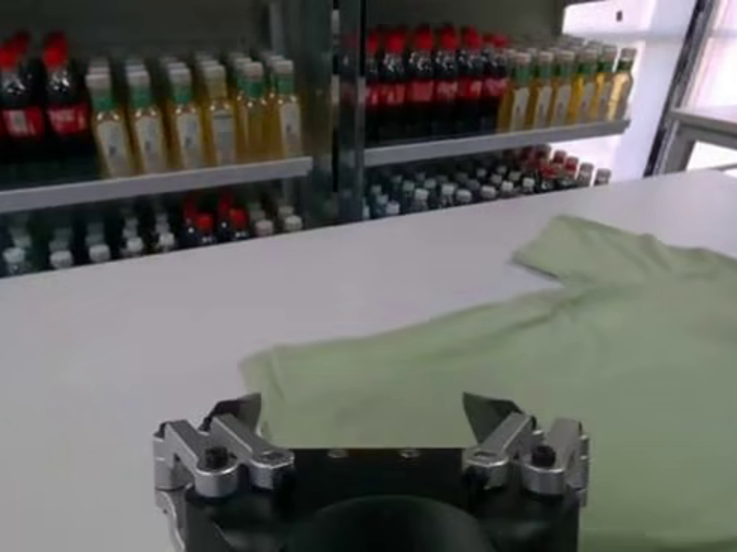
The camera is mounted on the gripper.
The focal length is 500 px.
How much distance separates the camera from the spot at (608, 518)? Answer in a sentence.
The spot at (608, 518) appears at a camera distance of 11.3 inches.
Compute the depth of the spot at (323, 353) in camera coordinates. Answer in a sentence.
The camera sees the spot at (323, 353) at a depth of 15.9 inches.
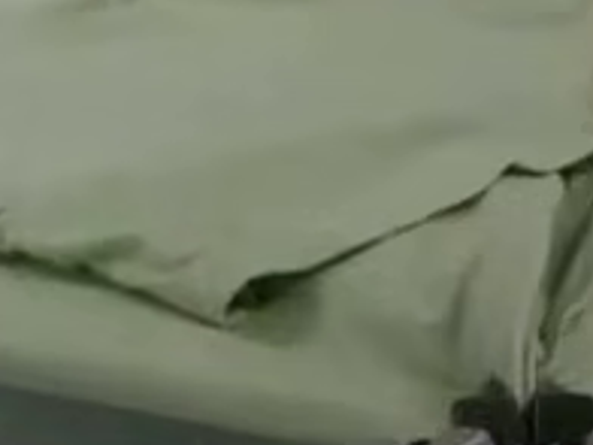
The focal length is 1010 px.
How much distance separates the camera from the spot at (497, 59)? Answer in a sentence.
The spot at (497, 59) appears at a camera distance of 16.2 inches.
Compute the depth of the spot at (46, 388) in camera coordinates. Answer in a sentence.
The camera sees the spot at (46, 388) at a depth of 11.4 inches.
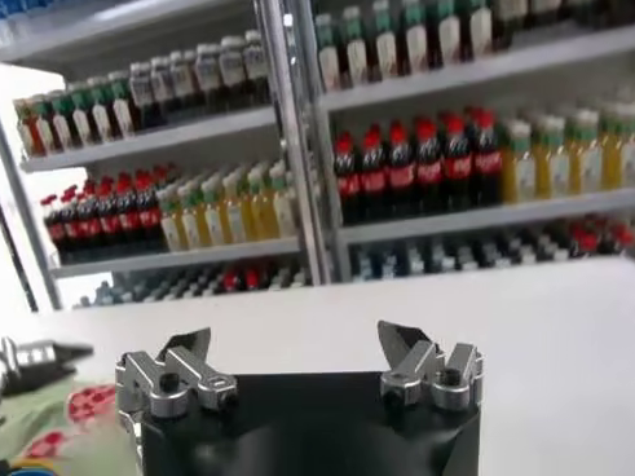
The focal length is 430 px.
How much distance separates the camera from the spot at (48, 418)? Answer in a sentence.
The spot at (48, 418) appears at a camera distance of 17.6 inches.
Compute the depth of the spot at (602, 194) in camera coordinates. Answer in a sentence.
The camera sees the spot at (602, 194) at a depth of 41.7 inches.
